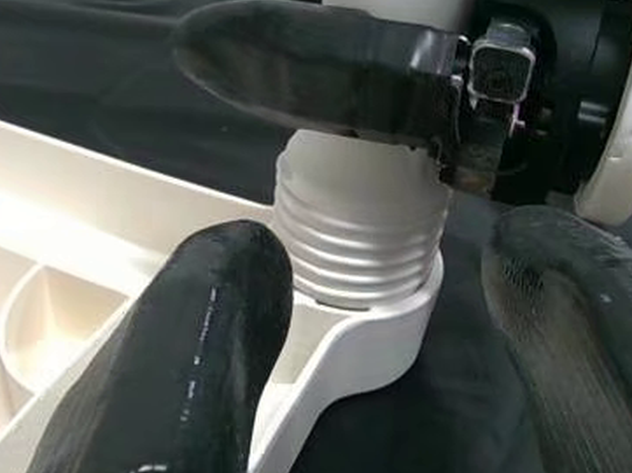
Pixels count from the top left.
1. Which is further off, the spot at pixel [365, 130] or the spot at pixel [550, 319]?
spot at pixel [365, 130]
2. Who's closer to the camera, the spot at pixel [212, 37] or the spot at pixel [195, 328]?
spot at pixel [195, 328]
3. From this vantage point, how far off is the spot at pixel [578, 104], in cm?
14.6
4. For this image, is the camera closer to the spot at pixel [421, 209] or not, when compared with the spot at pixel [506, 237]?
no
